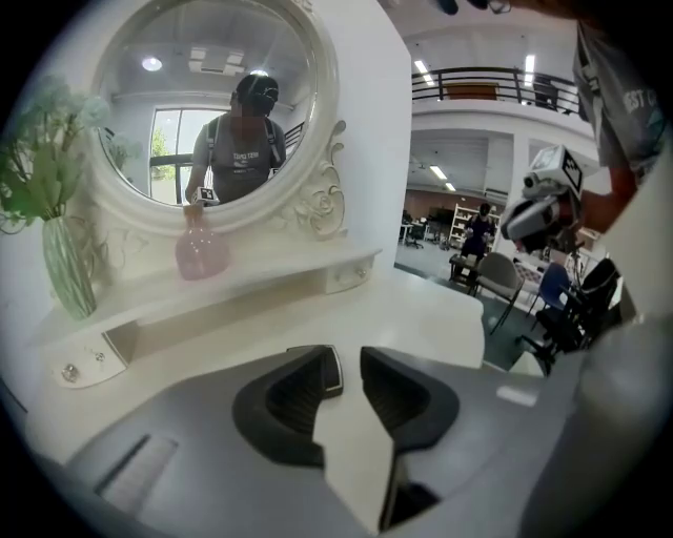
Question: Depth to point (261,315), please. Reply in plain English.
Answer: The distance between the camera and point (261,315) comes out to 27.2cm.

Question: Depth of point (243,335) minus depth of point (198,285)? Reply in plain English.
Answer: Point (243,335) sits deeper in the scene than point (198,285), by 4.3cm.

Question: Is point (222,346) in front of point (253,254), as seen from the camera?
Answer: Yes

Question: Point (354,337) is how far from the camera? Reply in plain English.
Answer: The distance between the lens and point (354,337) is 24.7cm.

